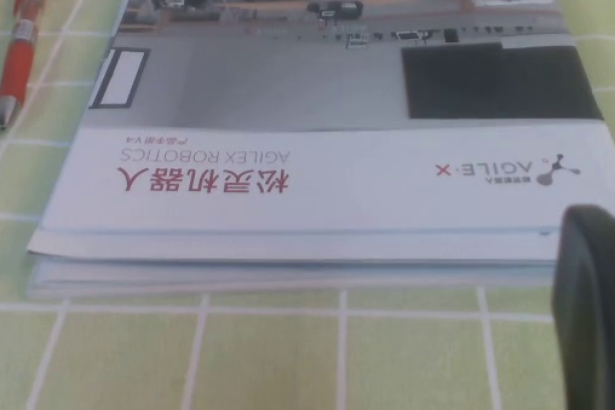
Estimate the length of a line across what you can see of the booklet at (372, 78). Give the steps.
Physical span ≈ 21.0 cm
Edges: (95, 86), (584, 72)
Apparent span = sqrt((584 - 95)^2 + (86 - 72)^2) = 489 px
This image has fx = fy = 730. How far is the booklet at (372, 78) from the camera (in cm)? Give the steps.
Distance = focal length * physical span / apparent span = 730 * 21.0 / 489 = 31.3 cm
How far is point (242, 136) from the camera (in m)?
0.293
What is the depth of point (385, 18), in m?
0.352
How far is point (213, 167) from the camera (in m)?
0.281
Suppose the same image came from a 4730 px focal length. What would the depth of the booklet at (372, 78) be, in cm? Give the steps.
Distance = focal length * physical span / apparent span = 4730 * 21.0 / 489 = 203.1 cm
